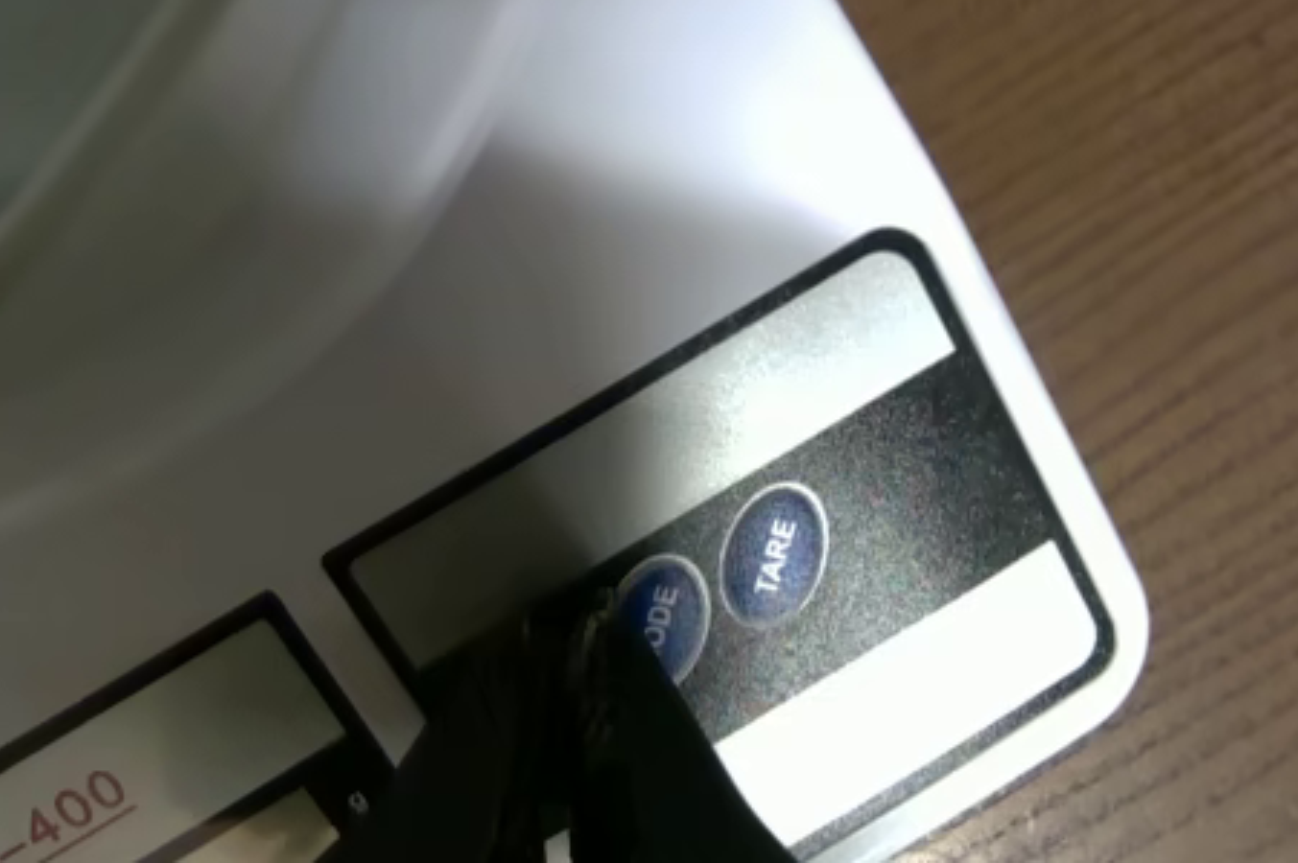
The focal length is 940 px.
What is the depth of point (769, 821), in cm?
10.1
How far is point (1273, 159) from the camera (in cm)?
11.9
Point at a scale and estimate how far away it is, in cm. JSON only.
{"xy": [680, 398], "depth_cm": 9.4}
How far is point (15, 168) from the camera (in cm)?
9.1
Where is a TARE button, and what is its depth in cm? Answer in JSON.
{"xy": [775, 548], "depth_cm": 9.7}
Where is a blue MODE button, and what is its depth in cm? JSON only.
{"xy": [660, 591], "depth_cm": 9.6}
